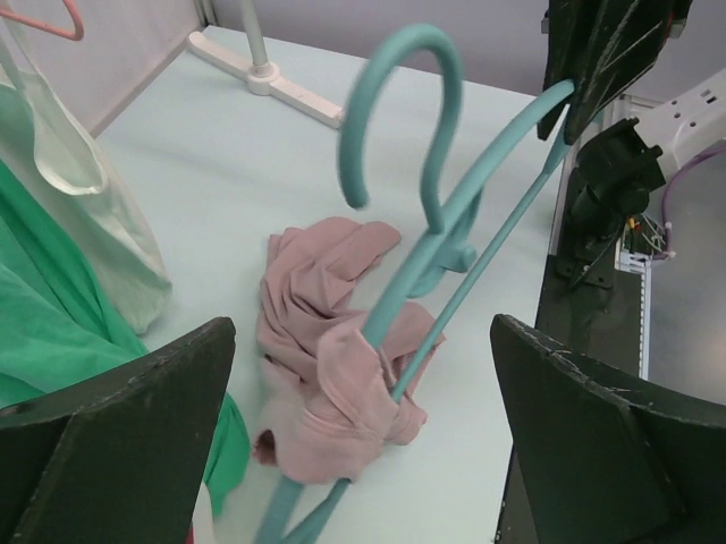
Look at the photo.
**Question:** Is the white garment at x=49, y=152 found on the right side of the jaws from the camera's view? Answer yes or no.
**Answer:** No.

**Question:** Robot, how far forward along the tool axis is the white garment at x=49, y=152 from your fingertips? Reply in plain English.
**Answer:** 0.22 m from the fingertips.

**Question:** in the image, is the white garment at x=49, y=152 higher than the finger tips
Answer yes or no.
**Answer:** Yes.

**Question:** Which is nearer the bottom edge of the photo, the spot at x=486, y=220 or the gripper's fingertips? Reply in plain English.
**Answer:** The gripper's fingertips are closer to the bottom edge than the spot at x=486, y=220.

